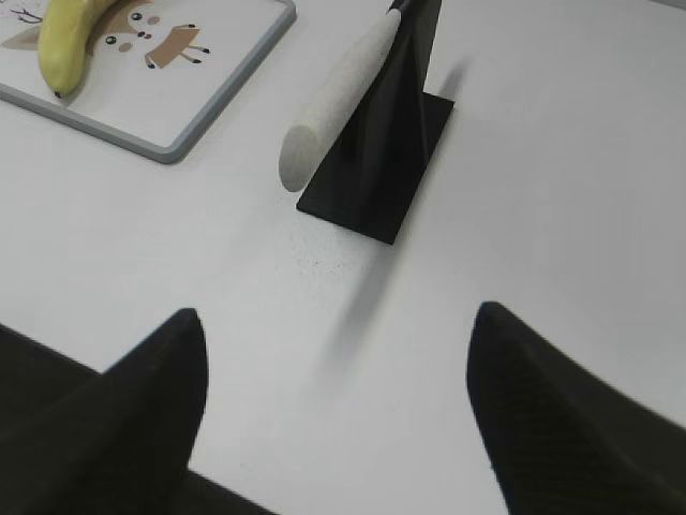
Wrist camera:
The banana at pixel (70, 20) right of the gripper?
No
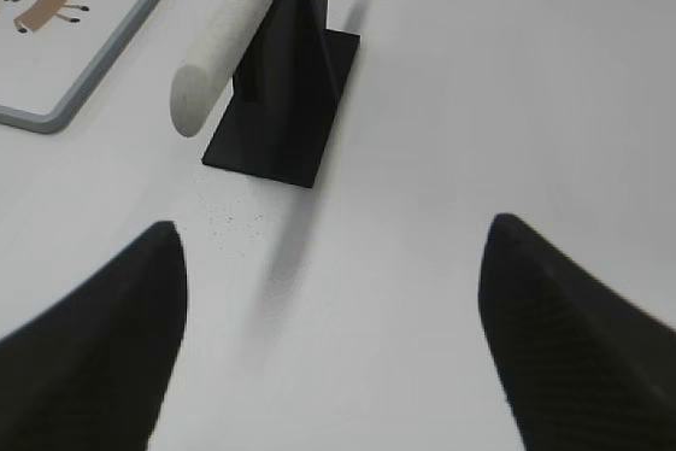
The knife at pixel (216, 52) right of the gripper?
No
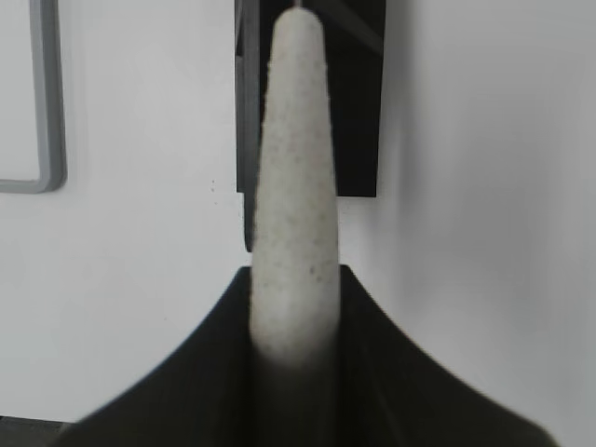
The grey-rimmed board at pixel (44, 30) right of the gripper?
No
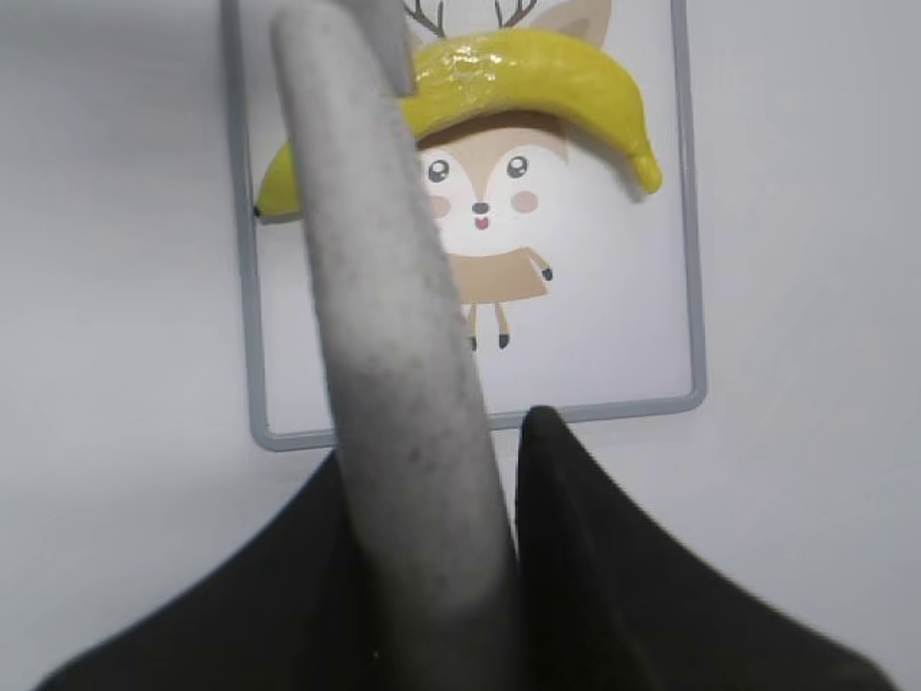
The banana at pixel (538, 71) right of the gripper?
Yes
